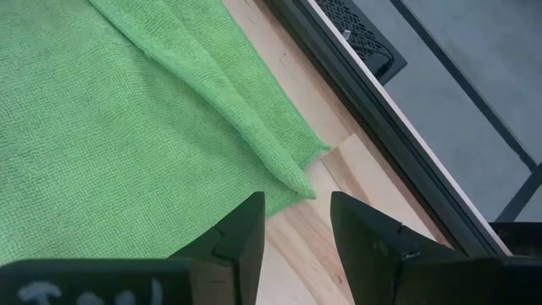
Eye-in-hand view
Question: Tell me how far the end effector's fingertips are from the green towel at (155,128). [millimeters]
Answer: 121

